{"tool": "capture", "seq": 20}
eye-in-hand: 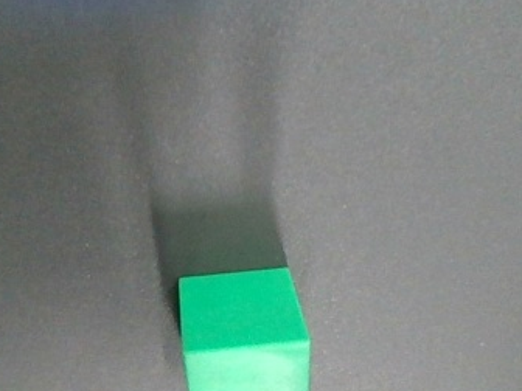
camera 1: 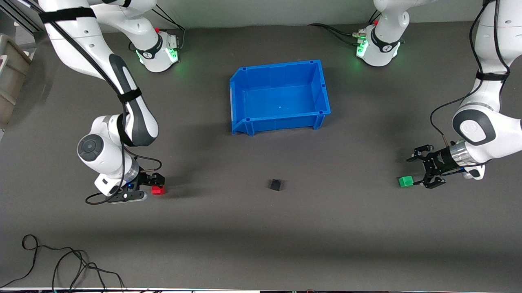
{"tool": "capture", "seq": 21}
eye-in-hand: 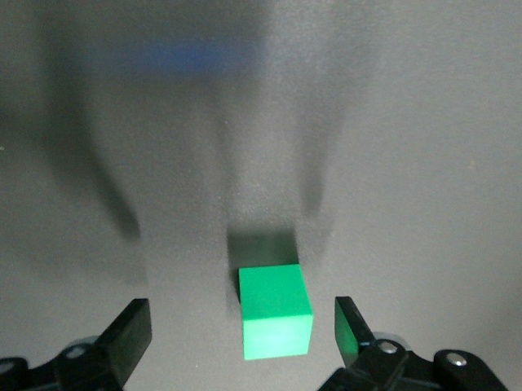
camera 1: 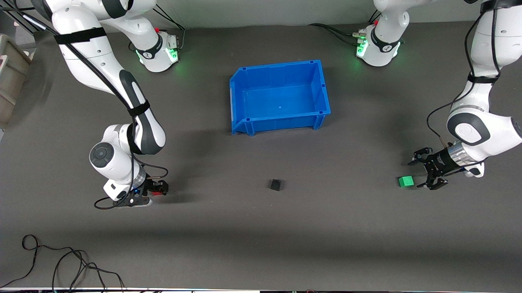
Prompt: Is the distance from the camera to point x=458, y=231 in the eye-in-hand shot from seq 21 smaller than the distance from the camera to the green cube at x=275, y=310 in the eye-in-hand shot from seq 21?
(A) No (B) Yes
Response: A

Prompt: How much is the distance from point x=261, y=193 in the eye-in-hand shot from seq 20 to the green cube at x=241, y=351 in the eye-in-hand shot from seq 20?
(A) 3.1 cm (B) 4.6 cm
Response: B

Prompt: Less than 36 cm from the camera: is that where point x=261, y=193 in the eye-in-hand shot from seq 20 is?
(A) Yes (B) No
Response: A

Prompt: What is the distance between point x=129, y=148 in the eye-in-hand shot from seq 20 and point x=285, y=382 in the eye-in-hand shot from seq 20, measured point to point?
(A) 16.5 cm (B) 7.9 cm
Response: B

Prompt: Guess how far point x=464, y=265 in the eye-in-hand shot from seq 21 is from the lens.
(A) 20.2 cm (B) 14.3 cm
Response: A

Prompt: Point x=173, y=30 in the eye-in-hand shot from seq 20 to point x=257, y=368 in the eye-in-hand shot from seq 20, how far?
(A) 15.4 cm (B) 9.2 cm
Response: B

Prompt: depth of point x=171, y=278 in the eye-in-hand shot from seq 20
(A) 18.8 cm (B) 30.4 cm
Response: A

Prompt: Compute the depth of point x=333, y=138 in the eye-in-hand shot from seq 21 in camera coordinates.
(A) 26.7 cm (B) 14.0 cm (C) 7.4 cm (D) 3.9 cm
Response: B

